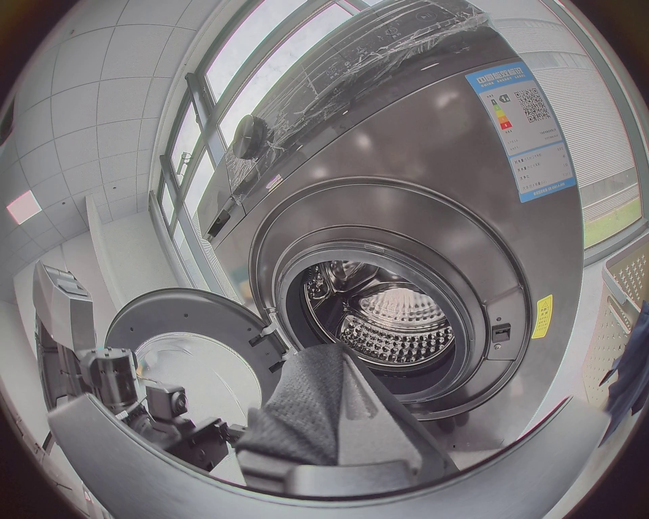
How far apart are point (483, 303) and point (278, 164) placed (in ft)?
0.909

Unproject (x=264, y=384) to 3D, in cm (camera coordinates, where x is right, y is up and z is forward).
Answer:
(-13.3, -27.6, 32.2)

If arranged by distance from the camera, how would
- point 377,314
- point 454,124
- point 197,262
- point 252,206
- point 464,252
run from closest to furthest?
point 454,124 → point 464,252 → point 252,206 → point 377,314 → point 197,262

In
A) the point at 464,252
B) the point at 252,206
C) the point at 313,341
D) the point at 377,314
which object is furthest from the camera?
the point at 377,314

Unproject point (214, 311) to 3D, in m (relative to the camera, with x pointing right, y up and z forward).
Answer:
(-0.214, -0.102, 0.298)

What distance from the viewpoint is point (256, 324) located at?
0.338 m

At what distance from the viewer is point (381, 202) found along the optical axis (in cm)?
15.9

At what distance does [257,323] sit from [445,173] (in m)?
0.387

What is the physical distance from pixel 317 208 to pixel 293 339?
275 millimetres

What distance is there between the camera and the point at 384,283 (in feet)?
1.701

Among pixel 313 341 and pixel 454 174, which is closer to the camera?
pixel 454 174

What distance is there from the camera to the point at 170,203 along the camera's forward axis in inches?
90.29

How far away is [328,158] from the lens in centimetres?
16.1

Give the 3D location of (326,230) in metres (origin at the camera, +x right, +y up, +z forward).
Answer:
(0.001, 0.035, 0.209)

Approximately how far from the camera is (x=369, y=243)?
184 mm

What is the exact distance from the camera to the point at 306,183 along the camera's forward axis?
0.187 metres

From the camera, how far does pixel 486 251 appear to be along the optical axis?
0.400 ft

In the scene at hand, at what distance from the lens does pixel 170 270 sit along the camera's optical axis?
2747mm

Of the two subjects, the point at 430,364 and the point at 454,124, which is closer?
the point at 454,124

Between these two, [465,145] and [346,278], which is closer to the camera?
[465,145]

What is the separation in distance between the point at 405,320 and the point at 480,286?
1.342 feet

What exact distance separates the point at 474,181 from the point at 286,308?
323 millimetres

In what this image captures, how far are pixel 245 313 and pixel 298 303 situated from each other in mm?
112
